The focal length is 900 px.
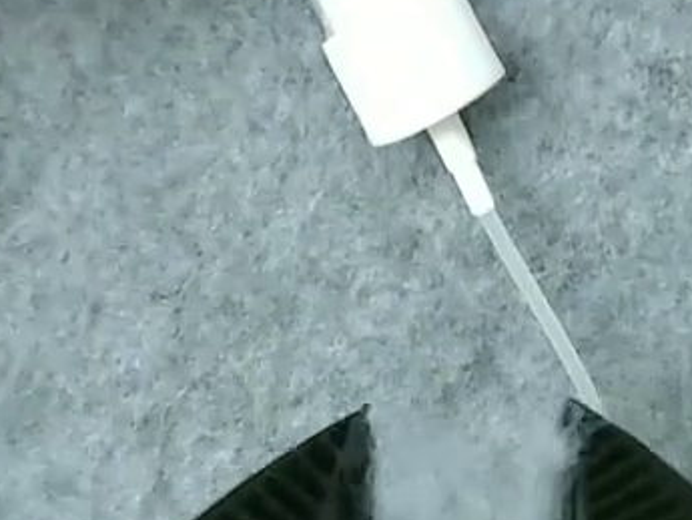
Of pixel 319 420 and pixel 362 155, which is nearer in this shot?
pixel 362 155

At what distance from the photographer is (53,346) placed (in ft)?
0.586

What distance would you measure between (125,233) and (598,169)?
0.085 m

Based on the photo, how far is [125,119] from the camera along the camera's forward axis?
160 millimetres

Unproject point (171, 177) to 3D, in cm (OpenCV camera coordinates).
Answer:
(-3.0, -1.4, 16.2)

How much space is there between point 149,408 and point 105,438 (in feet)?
0.040

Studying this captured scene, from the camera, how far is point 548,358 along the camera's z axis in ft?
0.543

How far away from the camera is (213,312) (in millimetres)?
171

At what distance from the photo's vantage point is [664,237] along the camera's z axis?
15.4cm

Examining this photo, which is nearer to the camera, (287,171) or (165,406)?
(287,171)

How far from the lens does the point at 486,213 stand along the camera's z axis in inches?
6.17

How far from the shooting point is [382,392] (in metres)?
0.173

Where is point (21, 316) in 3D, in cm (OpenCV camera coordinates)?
(-6.1, 1.1, 17.7)

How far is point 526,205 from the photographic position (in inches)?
6.13

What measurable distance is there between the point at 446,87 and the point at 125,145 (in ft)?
0.198

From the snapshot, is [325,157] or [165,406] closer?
[325,157]

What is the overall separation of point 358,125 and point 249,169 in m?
0.021
